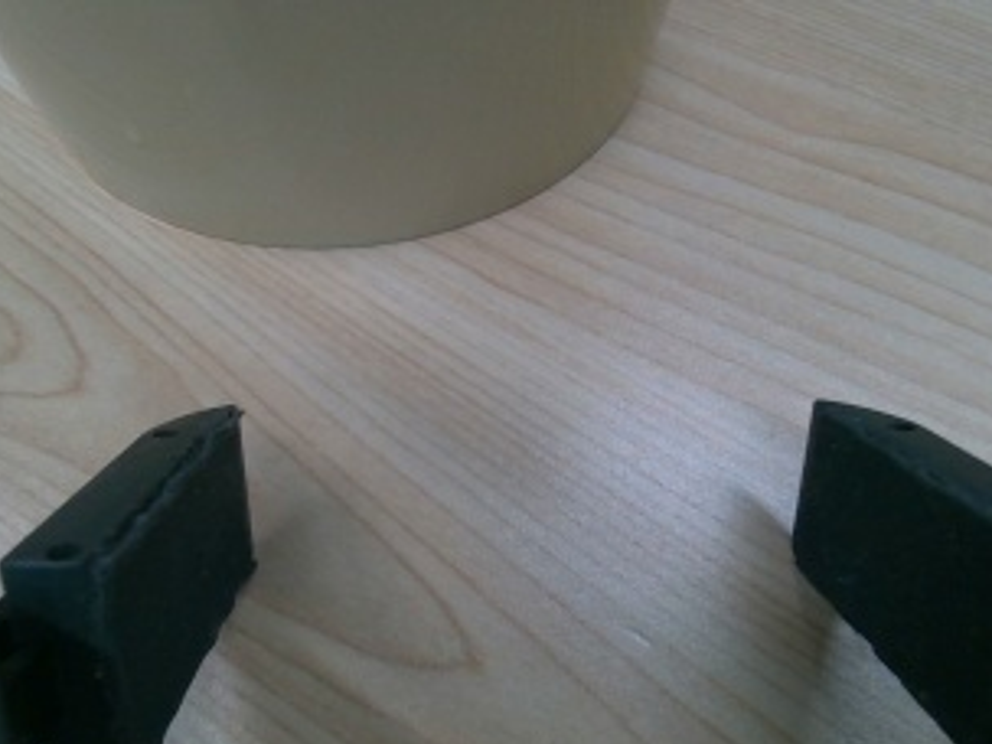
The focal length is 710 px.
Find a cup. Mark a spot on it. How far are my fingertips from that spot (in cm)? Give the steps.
Where the fingertips would meet: pixel (518, 432), depth ≈ 11.2 cm
Cup: pixel (311, 122), depth ≈ 10.2 cm
Ahead = object depth - fingertip depth = 10.2 - 11.2 = -1.0 cm
Right of the fingertips ≈ -3.1 cm
Down from the fingertips ≈ -4.5 cm
Distance = sqrt(ahead^2 + right^2 + down^2) = sqrt((-1.0)^2 + (-3.1)^2 + (-4.5)^2) = 5.6 cm
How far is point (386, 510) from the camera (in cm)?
10.4
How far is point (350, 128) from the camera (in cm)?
10.4
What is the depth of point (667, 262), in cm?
12.6
